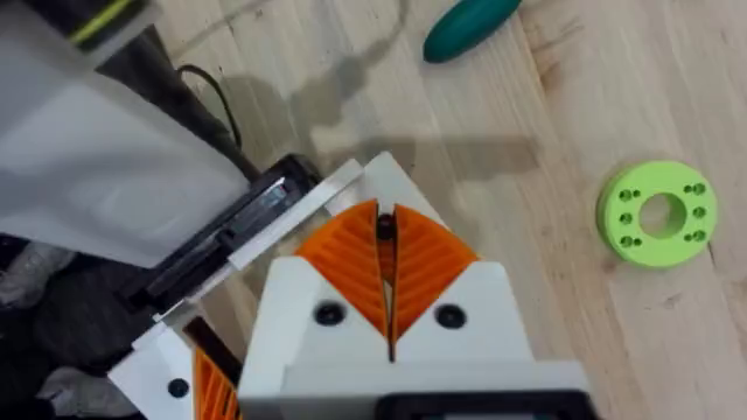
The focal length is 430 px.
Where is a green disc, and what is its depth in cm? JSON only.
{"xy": [662, 249], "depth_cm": 35.2}
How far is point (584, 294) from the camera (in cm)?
37.8
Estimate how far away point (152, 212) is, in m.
0.158
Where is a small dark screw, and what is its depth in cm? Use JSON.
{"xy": [449, 314], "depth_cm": 12.2}
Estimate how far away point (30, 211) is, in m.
0.127
